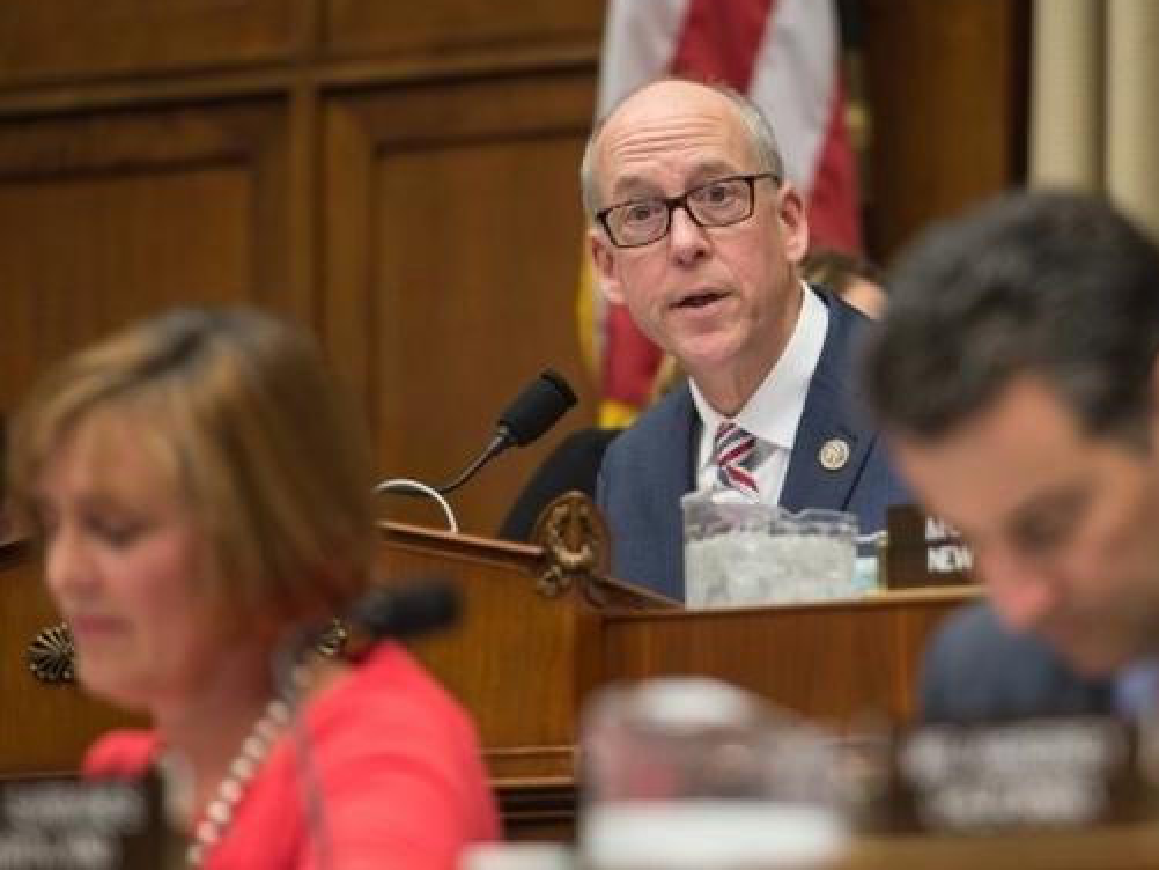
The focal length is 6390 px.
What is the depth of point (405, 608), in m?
5.19
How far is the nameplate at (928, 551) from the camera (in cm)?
750.0
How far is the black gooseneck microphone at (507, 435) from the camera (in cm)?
885.2
